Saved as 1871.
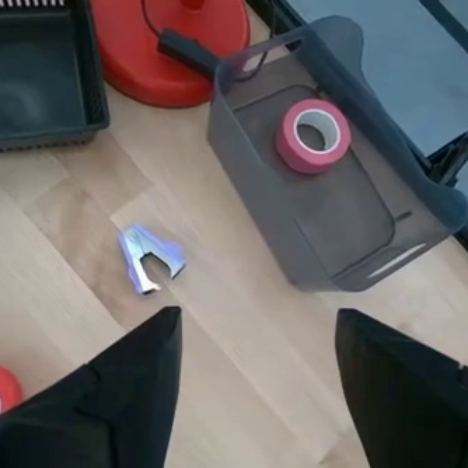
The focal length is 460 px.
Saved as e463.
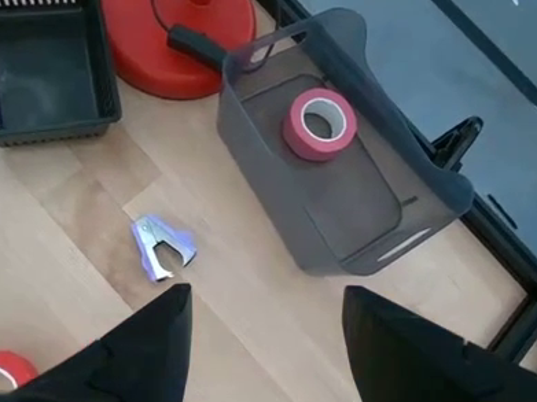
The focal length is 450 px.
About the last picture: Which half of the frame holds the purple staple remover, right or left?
left
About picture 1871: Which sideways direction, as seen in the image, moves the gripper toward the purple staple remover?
left
